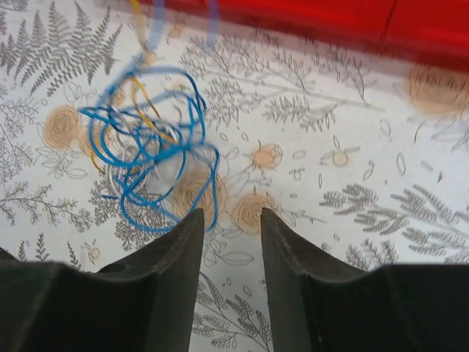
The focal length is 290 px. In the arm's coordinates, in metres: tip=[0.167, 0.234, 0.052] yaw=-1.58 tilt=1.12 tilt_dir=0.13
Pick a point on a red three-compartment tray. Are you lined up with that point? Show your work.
Red three-compartment tray: pixel (427, 31)
Where the gripper would land, going straight down: (251, 222)
Gap right in the picture ≈ 0.104 m
Gap up in the picture ≈ 0.094 m
Picture right, in the arm's axes = (cos(yaw), sin(yaw)) = (cos(-1.58), sin(-1.58)) = (-0.009, -1.000)
Picture up, in the arm's axes = (-sin(yaw), cos(yaw)) = (1.000, -0.009)
Move = gap right × picture right + gap up × picture up = 0.104 × (-0.009, -1.000) + 0.094 × (1.000, -0.009) = (0.093, -0.105) m
Goal = tip + move = (0.167, 0.234) + (0.093, -0.105) = (0.260, 0.129) m
Length of the move = √(0.093² + (-0.105)²) = 0.140 m
Lined up (within 0.02 m)? 0.140 ≥ 0.02, so no
